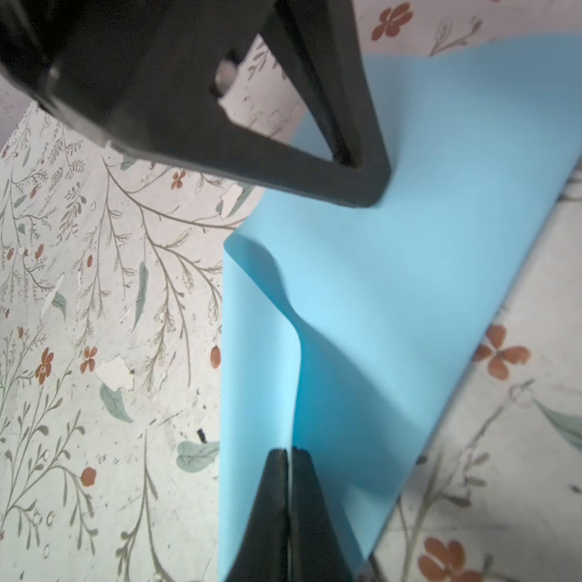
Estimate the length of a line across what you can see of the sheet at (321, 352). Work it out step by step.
Physical size ≈ 17.6 cm
Opposite edges: (219, 545), (486, 45)
Size in pixels = sqrt((486 - 219)^2 + (545 - 45)^2) = 567 px
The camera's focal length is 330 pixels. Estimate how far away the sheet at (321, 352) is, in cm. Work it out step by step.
Distance from the camera = focal length * physical size / size in pixels = 330 * 17.6 / 567 = 10.2 cm
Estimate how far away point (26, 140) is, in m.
0.351
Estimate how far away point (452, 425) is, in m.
0.084
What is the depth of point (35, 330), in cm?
21.4
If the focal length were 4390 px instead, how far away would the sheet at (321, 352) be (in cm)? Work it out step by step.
Distance from the camera = focal length * physical size / size in pixels = 4390 * 17.6 / 567 = 136.3 cm
